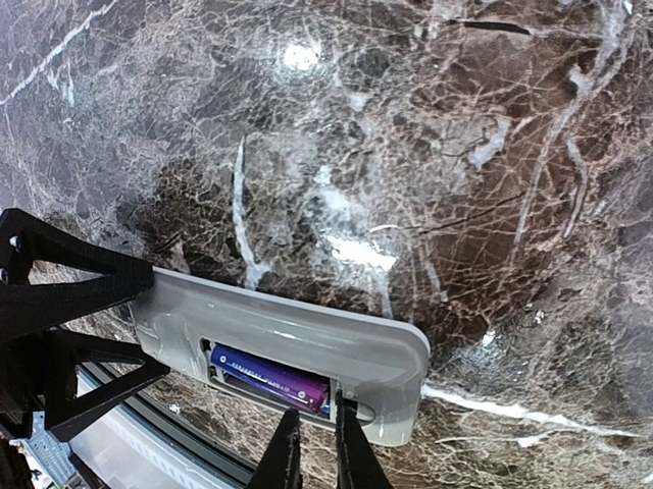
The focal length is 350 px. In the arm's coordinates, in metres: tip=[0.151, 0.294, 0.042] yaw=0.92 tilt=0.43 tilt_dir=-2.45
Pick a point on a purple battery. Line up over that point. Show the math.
Purple battery: pixel (302, 389)
Going straight down, the gripper lands at: (335, 393)
Offset right in the image ≈ -0.011 m
Offset up in the image ≈ -0.001 m
Image right, in the arm's axes = (cos(yaw), sin(yaw)) = (cos(0.92), sin(0.92)) = (0.606, 0.796)
Image up, in the arm's axes = (-sin(yaw), cos(yaw)) = (-0.796, 0.606)
Move = offset right × image right + offset up × image up = -0.011 × (0.606, 0.796) + (-0.001) × (-0.796, 0.606) = (-0.006, -0.009) m
New position = tip + move = (0.151, 0.294) + (-0.006, -0.009) = (0.145, 0.285) m
Distance to move = √((-0.006)² + (-0.009)²) = 0.011 m
Lined up to begin with (within 0.02 m)? 0.011 < 0.02, so yes
